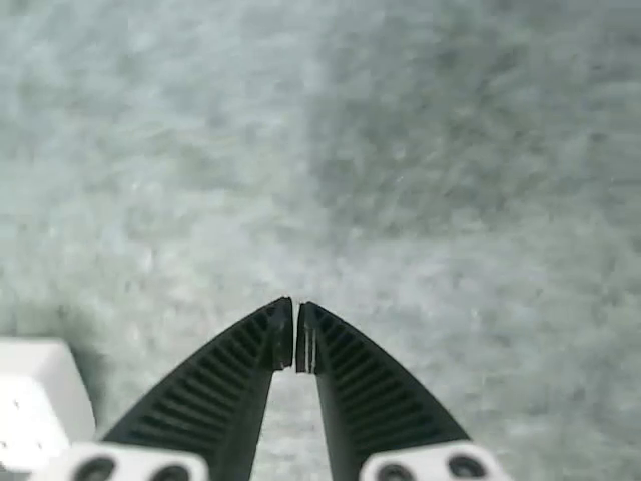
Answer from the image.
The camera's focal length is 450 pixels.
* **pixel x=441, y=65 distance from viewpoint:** 12 cm
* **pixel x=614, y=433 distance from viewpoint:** 17 cm
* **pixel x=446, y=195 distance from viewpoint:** 13 cm
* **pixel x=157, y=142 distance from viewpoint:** 13 cm
